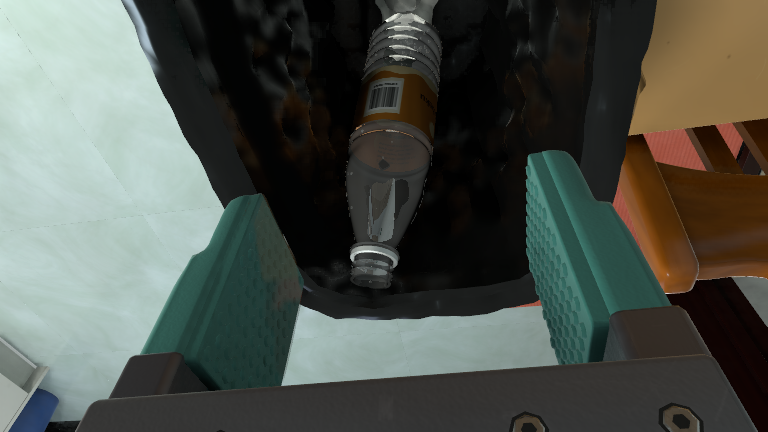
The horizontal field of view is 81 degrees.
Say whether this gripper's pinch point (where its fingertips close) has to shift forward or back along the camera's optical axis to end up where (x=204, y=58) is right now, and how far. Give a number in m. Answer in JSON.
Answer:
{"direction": "forward", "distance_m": 0.066}

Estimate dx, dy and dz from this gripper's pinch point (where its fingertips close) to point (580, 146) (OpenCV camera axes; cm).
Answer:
(8.8, -3.6, 8.3)

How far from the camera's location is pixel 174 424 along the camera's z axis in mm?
68

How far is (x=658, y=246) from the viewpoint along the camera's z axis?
398mm

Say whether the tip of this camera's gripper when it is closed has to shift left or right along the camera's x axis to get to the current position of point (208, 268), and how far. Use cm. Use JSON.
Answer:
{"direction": "left", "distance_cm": 4.5}

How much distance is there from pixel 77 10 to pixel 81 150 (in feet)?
1.51

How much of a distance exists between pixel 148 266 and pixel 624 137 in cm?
190.5

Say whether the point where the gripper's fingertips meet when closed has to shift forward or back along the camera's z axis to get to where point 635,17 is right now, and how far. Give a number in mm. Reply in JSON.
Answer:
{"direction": "forward", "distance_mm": 35}

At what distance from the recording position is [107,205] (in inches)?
62.17

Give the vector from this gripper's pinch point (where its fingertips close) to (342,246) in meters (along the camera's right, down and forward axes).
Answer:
(-0.033, 0.018, 0.174)

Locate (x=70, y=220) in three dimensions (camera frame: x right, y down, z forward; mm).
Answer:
(-1136, 16, 1634)

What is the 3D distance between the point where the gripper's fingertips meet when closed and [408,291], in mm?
160

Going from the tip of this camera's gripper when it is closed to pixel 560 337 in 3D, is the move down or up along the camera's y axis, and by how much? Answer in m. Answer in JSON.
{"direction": "down", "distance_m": 0.024}

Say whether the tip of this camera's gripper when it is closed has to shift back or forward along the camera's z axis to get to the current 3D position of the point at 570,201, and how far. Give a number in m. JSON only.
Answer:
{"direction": "back", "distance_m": 0.035}

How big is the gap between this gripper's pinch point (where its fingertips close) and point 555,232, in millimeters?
49

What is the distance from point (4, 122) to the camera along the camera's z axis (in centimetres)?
137.5

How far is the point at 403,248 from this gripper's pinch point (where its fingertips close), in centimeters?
18.0

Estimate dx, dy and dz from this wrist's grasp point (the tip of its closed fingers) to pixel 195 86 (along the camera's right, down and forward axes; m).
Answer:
(-0.086, -0.058, 0.062)

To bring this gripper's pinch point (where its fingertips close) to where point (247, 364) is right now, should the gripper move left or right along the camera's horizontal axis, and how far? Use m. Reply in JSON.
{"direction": "left", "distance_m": 0.037}

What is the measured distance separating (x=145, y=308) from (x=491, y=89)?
6.615ft
